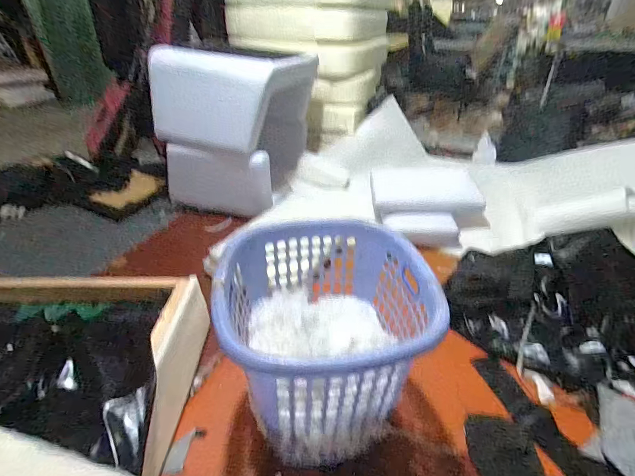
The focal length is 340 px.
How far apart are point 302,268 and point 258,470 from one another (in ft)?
1.46

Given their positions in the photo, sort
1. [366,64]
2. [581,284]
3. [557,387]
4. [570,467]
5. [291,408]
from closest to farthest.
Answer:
[291,408] → [570,467] → [557,387] → [581,284] → [366,64]

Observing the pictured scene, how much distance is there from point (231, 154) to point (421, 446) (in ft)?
4.06

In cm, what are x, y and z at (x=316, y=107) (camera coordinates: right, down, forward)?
(-0.6, -71.3, 186.8)

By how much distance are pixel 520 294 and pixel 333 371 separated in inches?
35.61

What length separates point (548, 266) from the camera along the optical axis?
3.908ft

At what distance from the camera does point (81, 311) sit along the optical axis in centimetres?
87.3

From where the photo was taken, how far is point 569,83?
199.9 centimetres

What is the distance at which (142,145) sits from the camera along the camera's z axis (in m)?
2.58

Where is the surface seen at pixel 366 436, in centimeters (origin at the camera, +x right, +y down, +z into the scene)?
(9.7, 39.1, 67.4)

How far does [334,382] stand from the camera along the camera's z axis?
52.3 centimetres

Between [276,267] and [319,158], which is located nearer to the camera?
[276,267]

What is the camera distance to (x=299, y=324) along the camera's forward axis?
702 millimetres

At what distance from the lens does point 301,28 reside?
2102 millimetres

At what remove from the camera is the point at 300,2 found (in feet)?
6.52

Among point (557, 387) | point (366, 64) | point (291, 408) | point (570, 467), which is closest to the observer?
point (291, 408)

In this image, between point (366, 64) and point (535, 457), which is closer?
point (535, 457)

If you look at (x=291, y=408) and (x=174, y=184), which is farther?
(x=174, y=184)

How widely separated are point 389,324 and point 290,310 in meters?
0.23

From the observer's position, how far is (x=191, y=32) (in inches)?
92.60

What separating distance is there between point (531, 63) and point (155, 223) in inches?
95.96

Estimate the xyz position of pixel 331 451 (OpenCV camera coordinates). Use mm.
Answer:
(29, 422, 675)

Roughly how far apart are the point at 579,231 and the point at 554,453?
0.78m
